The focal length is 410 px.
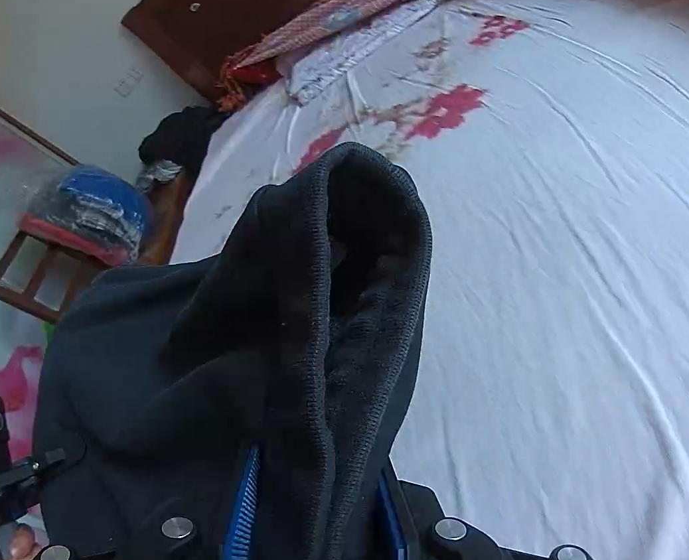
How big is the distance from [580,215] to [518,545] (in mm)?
234

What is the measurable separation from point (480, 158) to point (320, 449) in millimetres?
368

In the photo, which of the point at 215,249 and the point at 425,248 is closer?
the point at 425,248

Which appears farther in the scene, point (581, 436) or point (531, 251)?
point (531, 251)

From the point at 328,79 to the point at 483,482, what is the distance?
0.87 meters

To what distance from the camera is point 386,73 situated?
26.86 inches

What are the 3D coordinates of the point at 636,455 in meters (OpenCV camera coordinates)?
(0.160, 0.084, 0.164)

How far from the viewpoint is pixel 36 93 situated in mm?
1533

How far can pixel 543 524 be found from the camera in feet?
0.57

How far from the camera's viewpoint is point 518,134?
1.212 feet

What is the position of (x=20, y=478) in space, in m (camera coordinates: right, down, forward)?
(-0.190, 0.107, 0.162)

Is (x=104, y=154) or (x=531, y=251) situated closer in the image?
(x=531, y=251)

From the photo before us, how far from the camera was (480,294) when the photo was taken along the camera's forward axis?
29.4 cm

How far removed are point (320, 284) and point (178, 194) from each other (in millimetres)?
1458

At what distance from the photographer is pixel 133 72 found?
1623 millimetres

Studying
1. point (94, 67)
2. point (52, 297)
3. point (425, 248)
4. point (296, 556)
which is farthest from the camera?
point (94, 67)

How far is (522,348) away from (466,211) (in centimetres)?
14.8

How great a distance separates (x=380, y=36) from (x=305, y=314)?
933 mm

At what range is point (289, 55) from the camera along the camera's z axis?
1152 millimetres

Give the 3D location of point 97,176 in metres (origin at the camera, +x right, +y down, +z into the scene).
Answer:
(-0.843, -0.399, 1.218)

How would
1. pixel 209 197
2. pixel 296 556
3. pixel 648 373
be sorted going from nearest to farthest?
1. pixel 296 556
2. pixel 648 373
3. pixel 209 197

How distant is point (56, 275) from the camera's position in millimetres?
1187

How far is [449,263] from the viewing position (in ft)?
1.09
